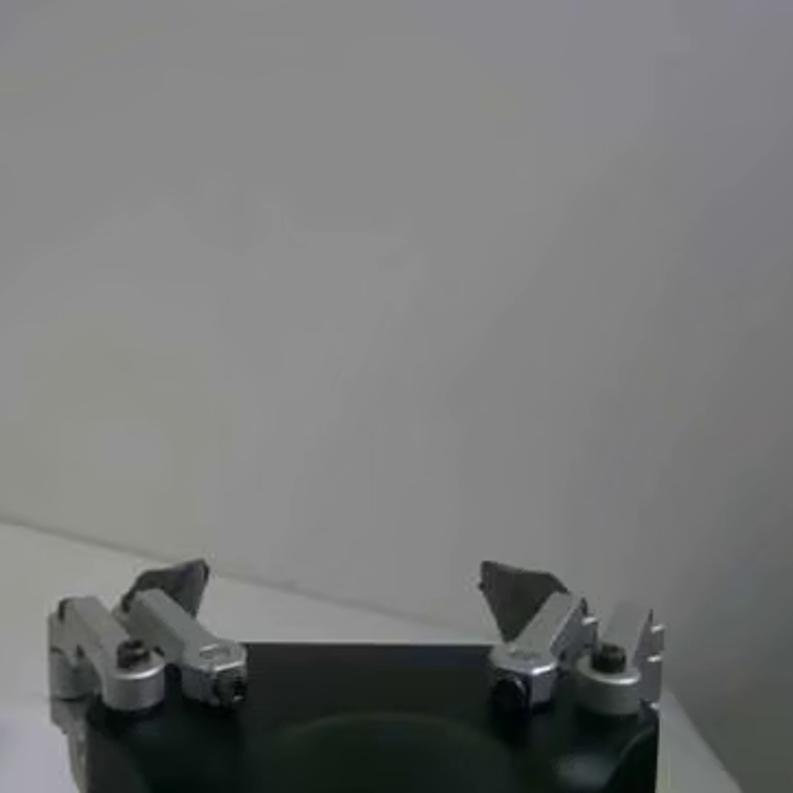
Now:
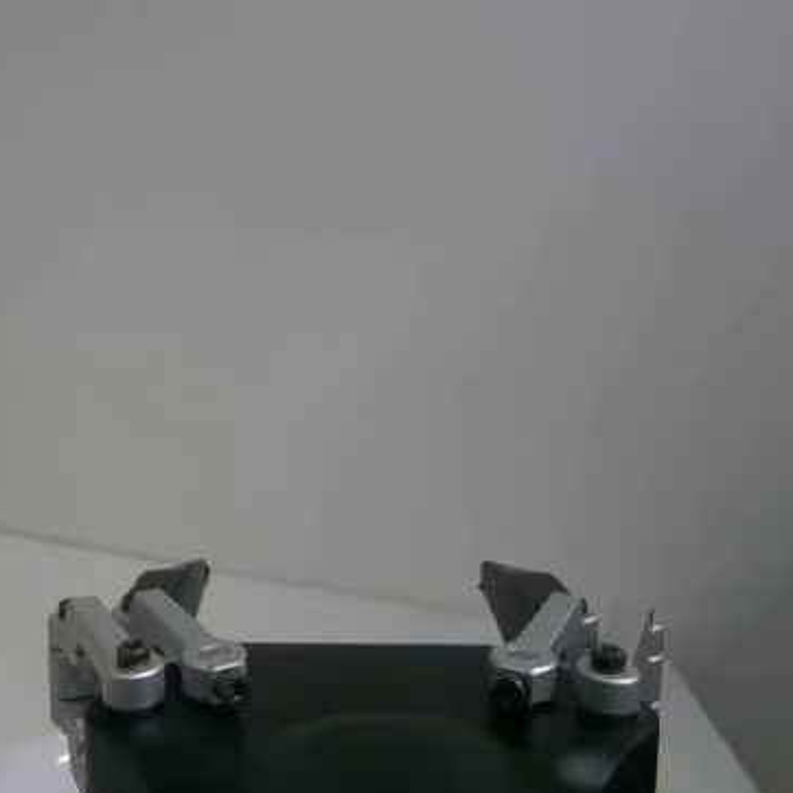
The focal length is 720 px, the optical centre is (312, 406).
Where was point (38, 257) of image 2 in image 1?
[15, 211]
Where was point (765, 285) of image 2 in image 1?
[780, 284]
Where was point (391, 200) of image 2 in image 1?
[392, 172]
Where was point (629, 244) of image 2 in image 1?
[640, 232]
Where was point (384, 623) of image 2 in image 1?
[358, 626]
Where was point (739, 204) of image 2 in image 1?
[756, 197]
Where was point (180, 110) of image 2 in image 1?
[177, 66]
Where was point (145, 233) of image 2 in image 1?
[131, 192]
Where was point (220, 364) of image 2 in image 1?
[200, 337]
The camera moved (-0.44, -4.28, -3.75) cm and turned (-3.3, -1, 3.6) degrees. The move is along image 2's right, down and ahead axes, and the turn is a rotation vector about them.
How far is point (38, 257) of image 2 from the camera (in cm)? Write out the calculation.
In image 1: (15, 211)
Lens distortion: small
Corrected for the turn = (15, 211) rotated by (3.3, 1, -3.6) degrees = (12, 186)
Disparity in y = 186 - 257 = -71 px
Pixels from centre = 186 - 406 = -220 px
Depth = (focal length * move down - pixels from centre * move ahead) / disparity = (720 * (-4.28) - (-220) * (-3.75)) / (-71) = (-3081.6 - 825) / (-71) = -3906.6 / (-71) = 55.0 cm
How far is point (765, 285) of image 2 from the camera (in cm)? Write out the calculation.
In image 1: (780, 284)
Lens distortion: small
Corrected for the turn = (780, 284) rotated by (3.3, 1, -3.6) degrees = (794, 209)
Disparity in y = 209 - 285 = -76 px
Pixels from centre = 209 - 406 = -197 px
Depth = (focal length * move down - pixels from centre * move ahead) / disparity = (720 * (-4.28) - (-197) * (-3.75)) / (-76) = (-3081.6 - 738.75) / (-76) = -3820.35 / (-76) = 50.3 cm
